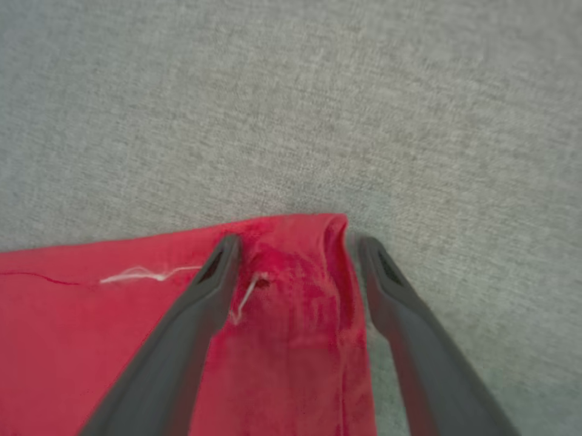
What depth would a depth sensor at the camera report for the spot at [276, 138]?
10.2 cm, roughly.

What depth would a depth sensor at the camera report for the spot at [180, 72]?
10.8 cm, roughly.

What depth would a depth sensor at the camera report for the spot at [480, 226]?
9.2 cm, roughly.

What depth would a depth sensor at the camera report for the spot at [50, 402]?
12.3 cm, roughly.

